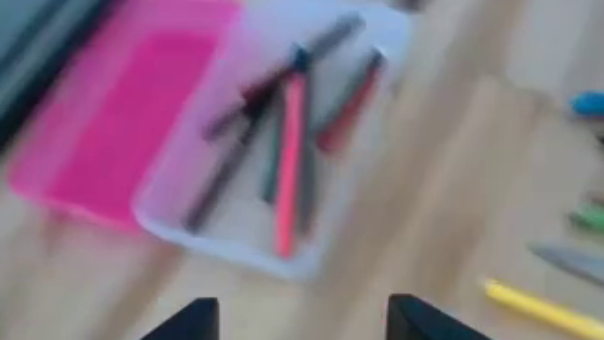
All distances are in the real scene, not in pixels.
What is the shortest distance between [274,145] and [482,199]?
0.149 meters

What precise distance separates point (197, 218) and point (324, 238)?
0.092 metres

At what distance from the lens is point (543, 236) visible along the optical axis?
0.366 meters

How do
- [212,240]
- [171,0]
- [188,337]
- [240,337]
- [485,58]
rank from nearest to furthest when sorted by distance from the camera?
[188,337]
[240,337]
[212,240]
[485,58]
[171,0]

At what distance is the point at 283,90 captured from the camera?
466mm

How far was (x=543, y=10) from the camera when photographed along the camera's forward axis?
0.463 m

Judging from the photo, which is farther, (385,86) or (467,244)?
(385,86)

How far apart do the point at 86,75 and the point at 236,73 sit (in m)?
0.141

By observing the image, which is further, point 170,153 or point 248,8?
point 248,8

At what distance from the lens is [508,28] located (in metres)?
0.461

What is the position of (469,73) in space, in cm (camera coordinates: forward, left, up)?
(44.7, -11.8, 6.8)

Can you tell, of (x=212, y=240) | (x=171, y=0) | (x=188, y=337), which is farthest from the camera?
(x=171, y=0)

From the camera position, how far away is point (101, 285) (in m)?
0.422

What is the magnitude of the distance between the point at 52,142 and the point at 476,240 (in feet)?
1.119

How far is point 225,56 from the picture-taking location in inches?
18.43

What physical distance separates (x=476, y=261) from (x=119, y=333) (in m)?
0.238

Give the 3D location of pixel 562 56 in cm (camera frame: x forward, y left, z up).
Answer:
(43.6, -17.7, 7.7)

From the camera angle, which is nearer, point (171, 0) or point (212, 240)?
point (212, 240)

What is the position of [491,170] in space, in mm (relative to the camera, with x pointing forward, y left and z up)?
(399, -121, -1)

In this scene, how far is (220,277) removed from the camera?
0.402 metres

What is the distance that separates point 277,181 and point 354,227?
0.066 m

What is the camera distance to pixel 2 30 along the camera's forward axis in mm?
2234

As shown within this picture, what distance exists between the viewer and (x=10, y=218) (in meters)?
0.479
